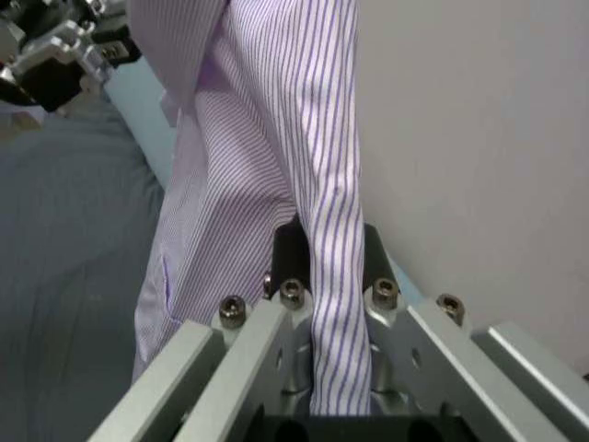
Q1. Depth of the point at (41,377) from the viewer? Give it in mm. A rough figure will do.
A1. Looks like 568 millimeters.

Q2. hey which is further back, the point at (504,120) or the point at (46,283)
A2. The point at (46,283) is farther.

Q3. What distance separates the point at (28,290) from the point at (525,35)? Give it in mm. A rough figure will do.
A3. The distance is about 981 millimeters.

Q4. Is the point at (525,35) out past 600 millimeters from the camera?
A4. No.

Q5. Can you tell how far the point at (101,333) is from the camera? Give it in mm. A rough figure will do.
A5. The depth is 631 millimeters.

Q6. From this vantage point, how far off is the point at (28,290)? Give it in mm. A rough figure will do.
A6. I'd estimate 644 millimeters.

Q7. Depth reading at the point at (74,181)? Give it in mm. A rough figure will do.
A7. Maybe 823 millimeters.

